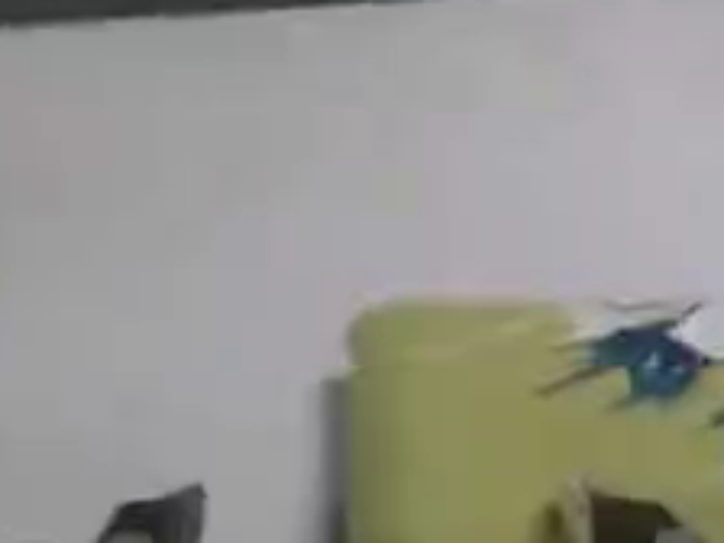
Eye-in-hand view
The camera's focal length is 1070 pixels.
**What distance separates point [673, 266] from the camera (millimetres)? Tell me briefly.**
348 mm, roughly.

**Please tell me the depth of point [134, 425] as seen from the camera. Answer in millimetres. Tell me briefly.**
That's 287 mm.

**Tell me the distance from the viewpoint to point [628, 27]. Answer in millimetres. Tell me briefly.**
That's 546 mm.

**What's farther from the viewpoint: point [37, 292] or point [360, 166]? Tell me briefly.**
Point [360, 166].

